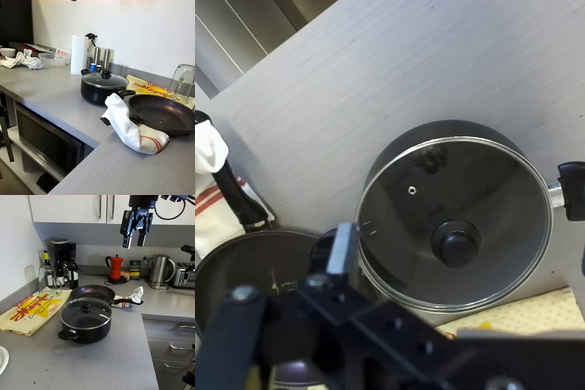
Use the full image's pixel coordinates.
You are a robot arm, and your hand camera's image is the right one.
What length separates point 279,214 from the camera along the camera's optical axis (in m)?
0.644

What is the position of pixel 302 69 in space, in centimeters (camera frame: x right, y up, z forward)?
(-11.5, 16.6, 54.7)

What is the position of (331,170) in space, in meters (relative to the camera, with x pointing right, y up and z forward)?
(-0.086, 0.036, 0.609)

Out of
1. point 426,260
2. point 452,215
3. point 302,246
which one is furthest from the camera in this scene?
point 302,246

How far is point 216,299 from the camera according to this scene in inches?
27.13

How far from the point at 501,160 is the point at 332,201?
0.266 m

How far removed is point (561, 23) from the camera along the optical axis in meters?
0.516

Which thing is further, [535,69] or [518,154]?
[535,69]

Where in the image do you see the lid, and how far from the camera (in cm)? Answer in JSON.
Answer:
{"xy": [499, 191], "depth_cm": 52.7}

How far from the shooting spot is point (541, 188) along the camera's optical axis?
495 millimetres

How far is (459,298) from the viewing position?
0.588 metres

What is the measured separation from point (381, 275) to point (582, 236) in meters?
0.329

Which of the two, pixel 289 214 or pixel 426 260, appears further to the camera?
pixel 289 214

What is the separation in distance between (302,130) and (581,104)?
1.260 feet

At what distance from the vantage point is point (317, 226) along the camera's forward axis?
0.652m

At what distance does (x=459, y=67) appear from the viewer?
54.2cm

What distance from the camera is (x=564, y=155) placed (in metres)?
0.592

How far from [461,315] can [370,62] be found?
45.0cm

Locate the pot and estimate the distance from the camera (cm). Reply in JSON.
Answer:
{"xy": [448, 127], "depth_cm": 50.3}
